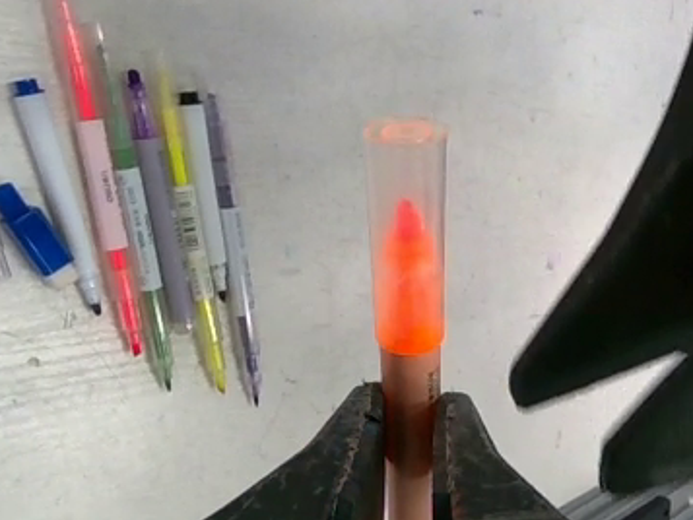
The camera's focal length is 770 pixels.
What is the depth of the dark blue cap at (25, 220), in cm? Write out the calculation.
Real size ≈ 3.3 cm
Opposite edges: (1, 184), (57, 268)
Apparent size = √((57 − 1)² + (268 − 184)²) = 101 px
Distance from the camera = focal length × real size ÷ apparent size = 770 × 3.3 ÷ 101 = 25.2 cm
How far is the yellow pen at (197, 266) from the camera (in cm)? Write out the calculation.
Real size ≈ 14.2 cm
Opposite edges: (157, 55), (221, 390)
Apparent size = √((221 − 157)² + (390 − 55)²) = 341 px
Distance from the camera = focal length × real size ÷ apparent size = 770 × 14.2 ÷ 341 = 32.1 cm
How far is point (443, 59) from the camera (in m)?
0.409
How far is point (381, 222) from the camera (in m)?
0.119
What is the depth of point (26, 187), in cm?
27.0
